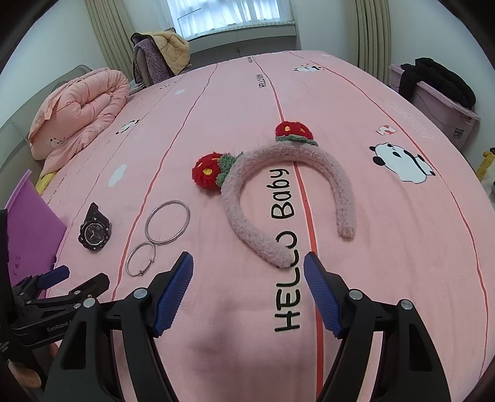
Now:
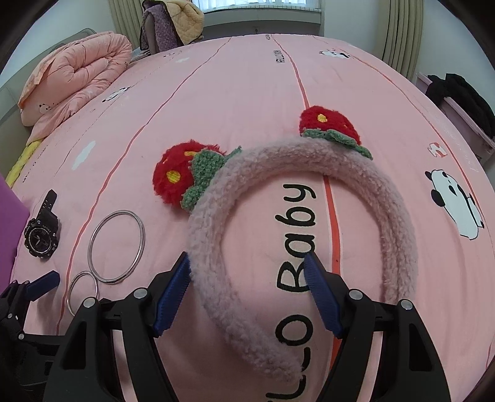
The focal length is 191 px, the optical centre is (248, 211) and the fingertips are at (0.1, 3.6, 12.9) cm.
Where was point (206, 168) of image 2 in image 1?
[226, 163]
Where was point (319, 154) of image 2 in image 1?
[286, 149]
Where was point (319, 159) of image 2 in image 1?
[286, 152]
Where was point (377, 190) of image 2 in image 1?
[322, 161]
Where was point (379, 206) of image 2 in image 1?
[326, 170]
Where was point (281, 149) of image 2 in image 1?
[264, 150]
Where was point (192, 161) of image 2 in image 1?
[219, 161]
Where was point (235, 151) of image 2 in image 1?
[239, 154]
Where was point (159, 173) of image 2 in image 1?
[198, 171]
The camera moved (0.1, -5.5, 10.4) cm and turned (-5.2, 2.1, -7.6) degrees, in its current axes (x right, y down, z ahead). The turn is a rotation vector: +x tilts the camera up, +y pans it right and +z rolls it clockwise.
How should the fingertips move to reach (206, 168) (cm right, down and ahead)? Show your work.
Match in image 1: (226, 163)
Lens distortion: small
Corrected for the turn = (226, 163) rotated by (5.2, -2.1, 7.6) degrees = (226, 141)
Shift in y = 141 - 168 = -27 px
Pixels from centre = 141 - 211 = -70 px
Depth = (focal length * move down - pixels from centre * move ahead) / shift = (191 * (-5.5) - (-70) * 10.4) / (-27) = (-1050.5 - (-728)) / (-27) = -322.5 / (-27) = 11.9 cm
Right of the camera ~ -2.8 cm
Down from the camera ~ -2.8 cm
From the fingertips = (right, down, depth) - fingertips = (-2.8, -2.8, 11.9) - (0.1, 3.6, 12.9) = (-2.9, -6.4, -1.0) cm
Is that point where the fingertips would close? no
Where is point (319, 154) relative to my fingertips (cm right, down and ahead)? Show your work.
Match in image 1: (286, 149)
Lens distortion: small
Corrected for the turn = (286, 149) rotated by (5.2, -2.1, 7.6) degrees = (289, 135)
Shift in x = 289 - 319 = -30 px
Pixels from centre = 289 - 248 = 41 px
Depth = (focal length * move right - pixels from centre * move ahead) / shift = (191 * 0.1 - 41 * 10.4) / (-30) = (19.1 - 426.4) / (-30) = -407.3 / (-30) = 13.6 cm
Right of the camera ~ 5.5 cm
Down from the camera ~ -4.4 cm
From the fingertips = (right, down, depth) - fingertips = (5.5, -4.4, 13.6) - (0.1, 3.6, 12.9) = (5.4, -8.0, 0.7) cm
Is that point where the fingertips would close? no
